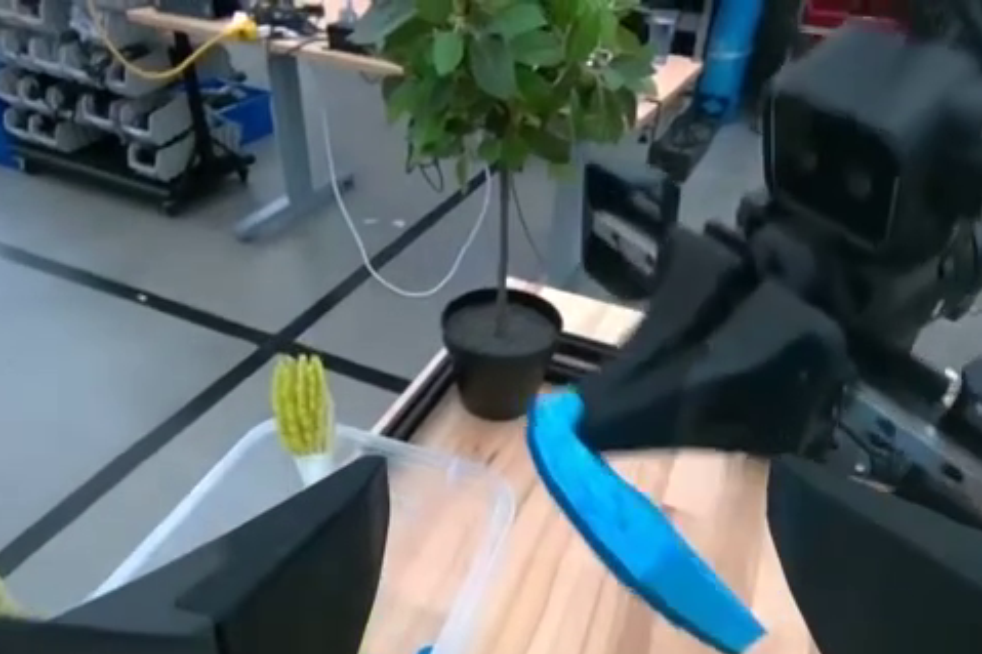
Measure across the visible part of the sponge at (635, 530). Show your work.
Real span: about 1.9 cm
Opposite edges: (599, 560), (661, 510)
Span in the image = sqrt((661 - 599)^2 + (560 - 510)^2) = 80 px
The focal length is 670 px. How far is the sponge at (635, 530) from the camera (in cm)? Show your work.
Distance = focal length * real span / span in the image = 670 * 1.9 / 80 = 15.9 cm
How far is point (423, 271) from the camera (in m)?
2.594
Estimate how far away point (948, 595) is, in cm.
6.8
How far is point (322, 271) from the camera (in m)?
2.542
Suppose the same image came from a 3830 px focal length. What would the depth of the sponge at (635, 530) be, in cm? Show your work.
Distance = focal length * real span / span in the image = 3830 * 1.9 / 80 = 91.0 cm
